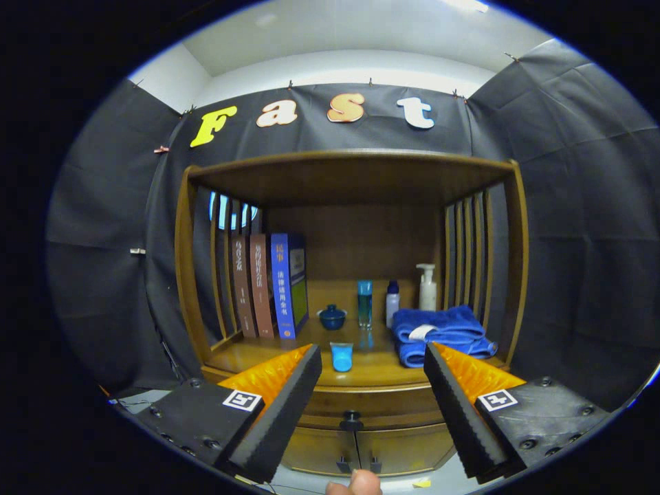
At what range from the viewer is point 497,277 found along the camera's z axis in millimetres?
725

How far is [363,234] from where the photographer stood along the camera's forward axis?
2.029 feet

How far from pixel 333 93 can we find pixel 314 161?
44.71 inches

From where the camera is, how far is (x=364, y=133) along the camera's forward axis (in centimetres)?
97.7

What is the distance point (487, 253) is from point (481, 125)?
1137 millimetres

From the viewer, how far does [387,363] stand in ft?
1.11

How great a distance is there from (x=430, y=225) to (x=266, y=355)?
22.16 inches

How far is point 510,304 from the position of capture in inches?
10.19

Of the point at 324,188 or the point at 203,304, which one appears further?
the point at 203,304

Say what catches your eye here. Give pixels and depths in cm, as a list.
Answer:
- closed drawer (369, 402): 26.5 cm

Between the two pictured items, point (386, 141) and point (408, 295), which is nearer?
point (408, 295)

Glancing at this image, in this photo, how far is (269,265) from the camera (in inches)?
18.98

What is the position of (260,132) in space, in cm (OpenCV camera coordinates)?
(-40.8, -69.9, 102.2)

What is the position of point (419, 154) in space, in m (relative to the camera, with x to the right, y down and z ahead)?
(0.112, -0.146, 0.261)

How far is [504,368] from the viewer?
23.1cm

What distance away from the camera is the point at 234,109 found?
1036 mm

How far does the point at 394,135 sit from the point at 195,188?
982 mm

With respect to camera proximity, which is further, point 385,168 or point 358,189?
point 358,189
